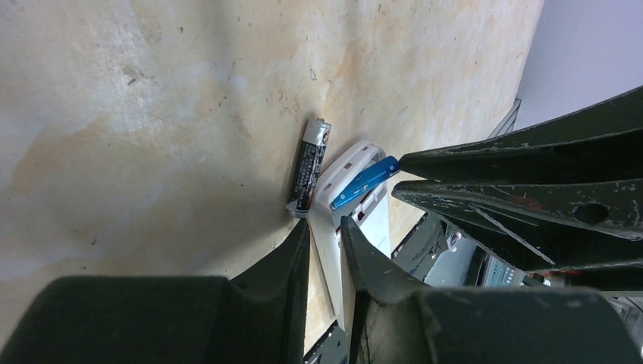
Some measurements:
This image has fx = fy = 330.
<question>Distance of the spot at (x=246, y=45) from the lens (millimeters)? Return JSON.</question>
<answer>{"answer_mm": 101}</answer>
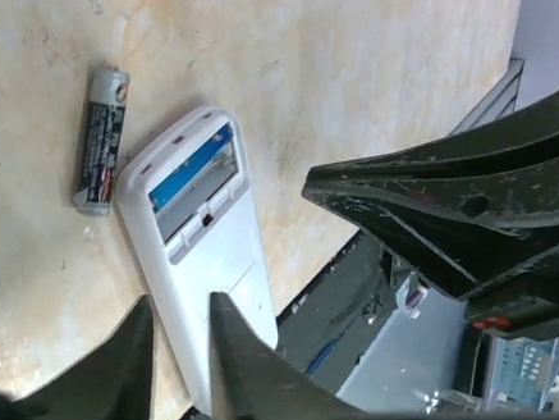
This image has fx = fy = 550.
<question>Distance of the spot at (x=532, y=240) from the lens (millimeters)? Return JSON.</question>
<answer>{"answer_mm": 193}</answer>
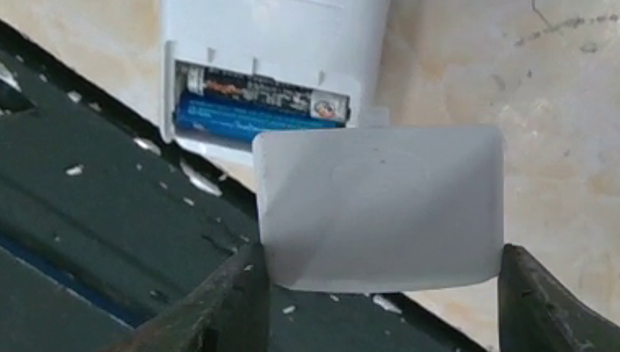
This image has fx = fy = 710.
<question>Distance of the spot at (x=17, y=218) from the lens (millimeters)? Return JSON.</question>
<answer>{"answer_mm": 237}</answer>
